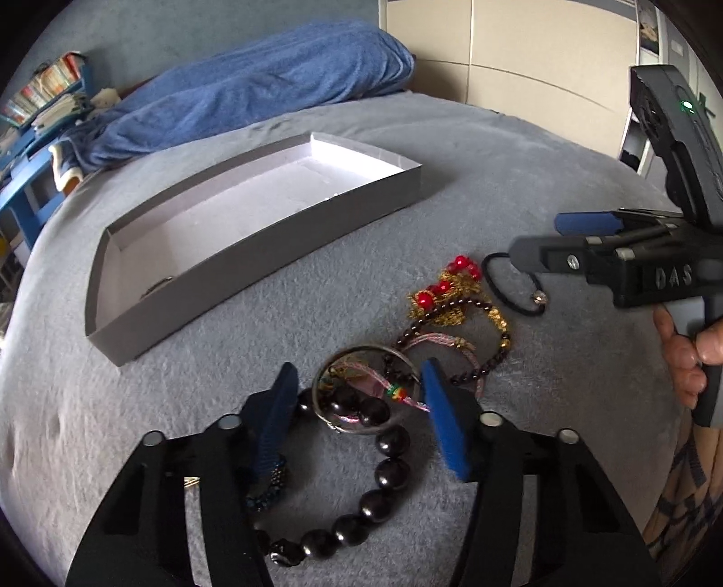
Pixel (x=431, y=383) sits 100 millimetres from the camera.
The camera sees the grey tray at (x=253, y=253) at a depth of 166 millimetres.
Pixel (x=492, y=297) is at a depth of 167 millimetres.
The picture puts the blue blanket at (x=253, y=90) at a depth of 679 millimetres.
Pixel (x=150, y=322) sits 136 millimetres from the camera.
